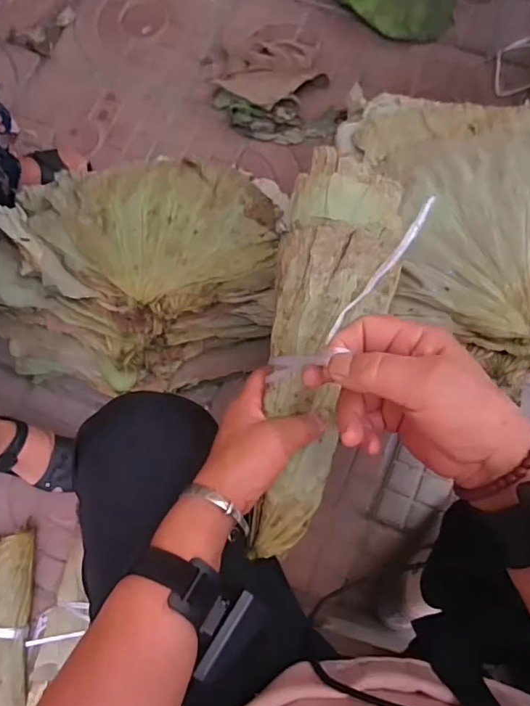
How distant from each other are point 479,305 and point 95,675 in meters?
0.460

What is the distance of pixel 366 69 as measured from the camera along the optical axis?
3.825ft

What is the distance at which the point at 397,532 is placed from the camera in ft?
2.579

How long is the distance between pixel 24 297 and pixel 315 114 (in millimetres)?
687

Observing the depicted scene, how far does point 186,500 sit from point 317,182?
236mm

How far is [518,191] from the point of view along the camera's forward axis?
1.941 feet

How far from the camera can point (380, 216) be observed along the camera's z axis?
15.63 inches

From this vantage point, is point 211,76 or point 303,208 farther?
point 211,76

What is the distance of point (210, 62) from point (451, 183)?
2.500ft

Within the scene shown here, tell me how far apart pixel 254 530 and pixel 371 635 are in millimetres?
426

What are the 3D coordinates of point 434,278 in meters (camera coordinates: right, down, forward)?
(0.170, -0.068, 0.542)

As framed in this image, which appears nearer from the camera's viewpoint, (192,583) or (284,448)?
(192,583)

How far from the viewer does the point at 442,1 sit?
119.0 cm

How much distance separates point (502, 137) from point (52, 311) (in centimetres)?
64.6

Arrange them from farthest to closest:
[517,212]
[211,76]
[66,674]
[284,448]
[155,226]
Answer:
[211,76] > [155,226] > [517,212] > [284,448] > [66,674]

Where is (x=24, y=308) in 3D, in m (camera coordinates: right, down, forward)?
(-0.380, -0.062, 0.824)

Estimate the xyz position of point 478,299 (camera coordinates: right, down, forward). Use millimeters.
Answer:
(209, -47, 527)

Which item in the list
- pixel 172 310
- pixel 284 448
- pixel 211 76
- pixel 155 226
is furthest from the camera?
pixel 211 76

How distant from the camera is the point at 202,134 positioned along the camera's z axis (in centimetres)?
110.1

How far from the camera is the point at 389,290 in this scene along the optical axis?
428 mm

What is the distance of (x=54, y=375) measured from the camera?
87.6 centimetres

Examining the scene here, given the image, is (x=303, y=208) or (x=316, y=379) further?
(x=303, y=208)

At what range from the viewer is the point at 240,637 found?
330mm
